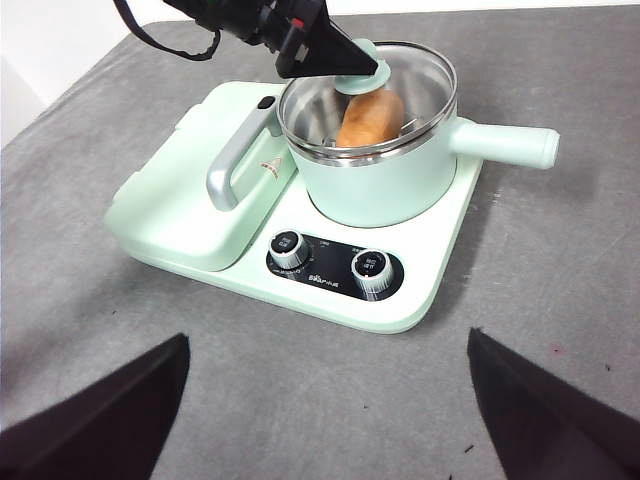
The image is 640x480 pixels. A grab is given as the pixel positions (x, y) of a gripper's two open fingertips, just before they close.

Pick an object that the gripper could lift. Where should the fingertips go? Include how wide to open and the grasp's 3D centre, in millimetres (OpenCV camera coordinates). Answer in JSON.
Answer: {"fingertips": [[272, 271], [310, 236]], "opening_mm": 49, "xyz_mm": [-34, 14, 421]}

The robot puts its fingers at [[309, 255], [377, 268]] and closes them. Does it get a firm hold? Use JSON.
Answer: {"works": false, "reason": "finger_hits_object"}

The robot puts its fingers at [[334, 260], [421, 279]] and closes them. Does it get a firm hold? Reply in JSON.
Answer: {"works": true}

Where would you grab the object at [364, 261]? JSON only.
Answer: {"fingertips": [[343, 283], [405, 265]]}

